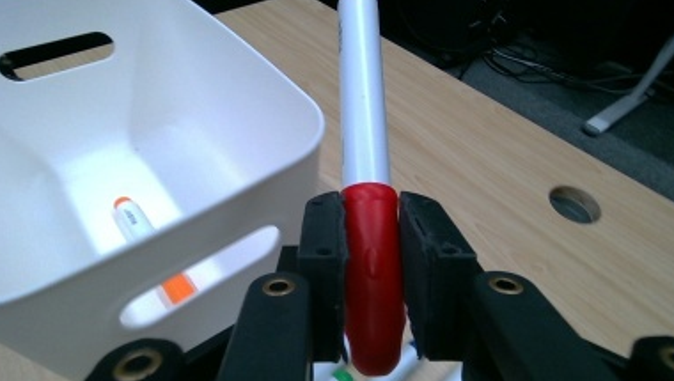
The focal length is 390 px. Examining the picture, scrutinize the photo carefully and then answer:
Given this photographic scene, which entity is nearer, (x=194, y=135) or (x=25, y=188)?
(x=25, y=188)

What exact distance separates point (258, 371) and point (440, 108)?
1.490 feet

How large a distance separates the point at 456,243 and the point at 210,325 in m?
0.19

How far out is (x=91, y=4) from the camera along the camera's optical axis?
301 millimetres

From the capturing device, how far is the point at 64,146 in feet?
1.14

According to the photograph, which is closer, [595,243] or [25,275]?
[25,275]

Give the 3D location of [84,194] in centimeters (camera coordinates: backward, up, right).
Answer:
(-33.9, -0.3, -22.3)

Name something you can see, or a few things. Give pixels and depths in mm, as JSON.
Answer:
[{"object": "white barrel", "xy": [362, 91], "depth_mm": 127}]

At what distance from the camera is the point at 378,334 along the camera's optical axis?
8.7cm

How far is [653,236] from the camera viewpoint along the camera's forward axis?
0.35 meters

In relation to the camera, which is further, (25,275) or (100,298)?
(25,275)

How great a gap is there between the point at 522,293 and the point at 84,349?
0.19 m

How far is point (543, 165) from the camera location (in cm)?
41.0

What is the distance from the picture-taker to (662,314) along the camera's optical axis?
30.2cm

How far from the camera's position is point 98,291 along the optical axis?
0.15 meters

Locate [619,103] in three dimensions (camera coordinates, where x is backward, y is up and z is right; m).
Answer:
(-1.641, 0.372, 1.213)

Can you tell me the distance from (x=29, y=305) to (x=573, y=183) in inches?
17.38

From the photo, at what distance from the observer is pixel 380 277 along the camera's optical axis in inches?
3.54
